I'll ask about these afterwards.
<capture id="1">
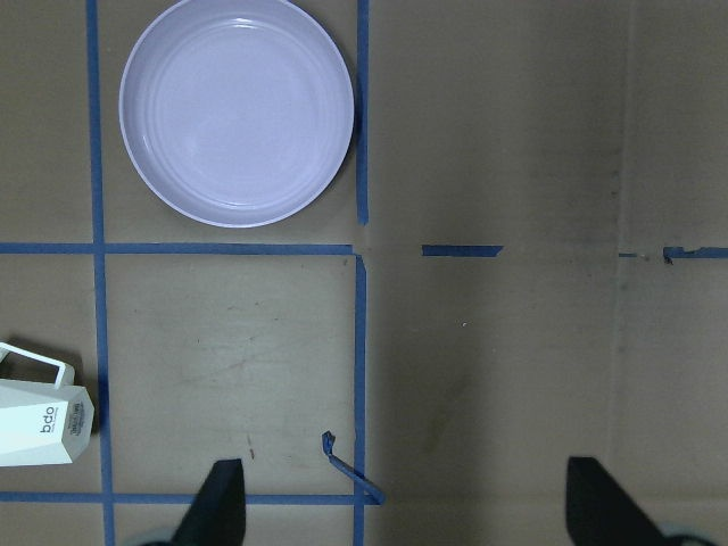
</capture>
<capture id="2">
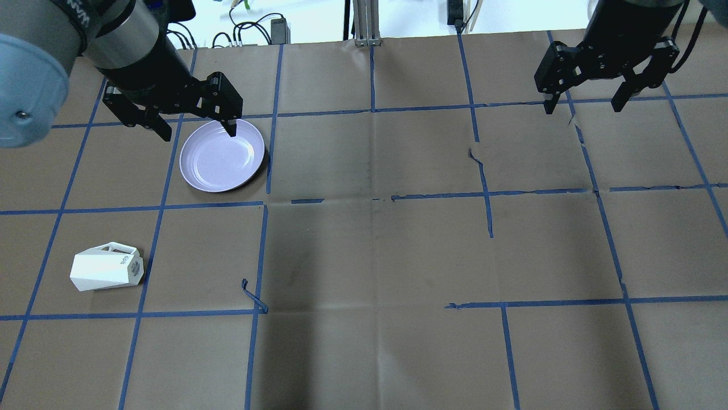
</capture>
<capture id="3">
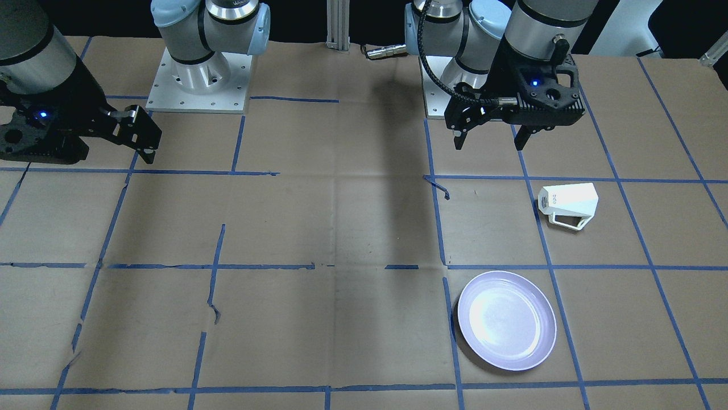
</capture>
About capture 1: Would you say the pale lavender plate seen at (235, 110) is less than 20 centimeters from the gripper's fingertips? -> no
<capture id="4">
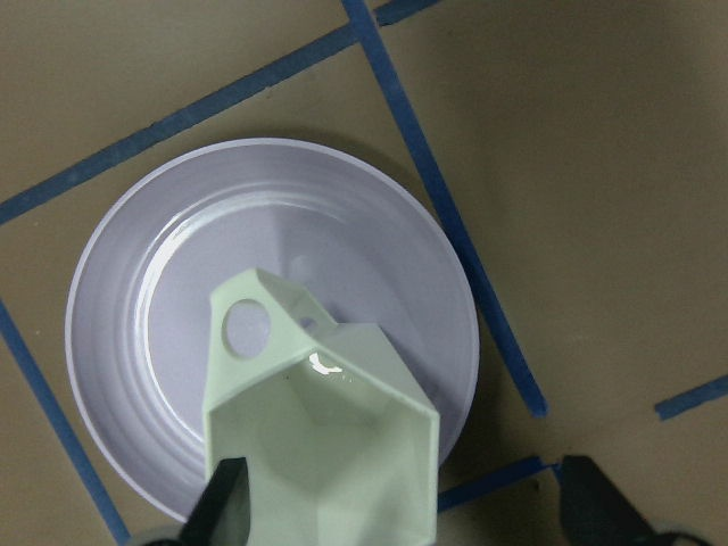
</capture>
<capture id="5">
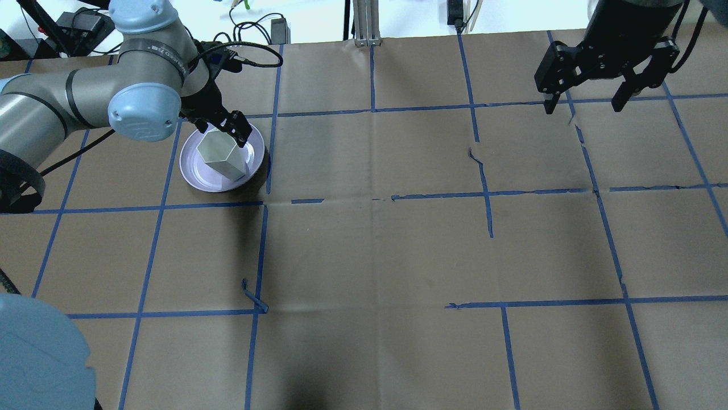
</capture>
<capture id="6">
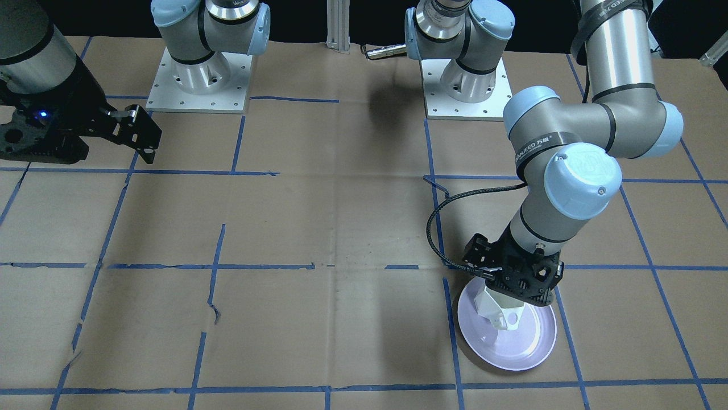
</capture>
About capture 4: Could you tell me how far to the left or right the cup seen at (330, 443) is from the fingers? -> left 3.1 centimeters
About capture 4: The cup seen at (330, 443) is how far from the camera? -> roughly 26.5 centimeters
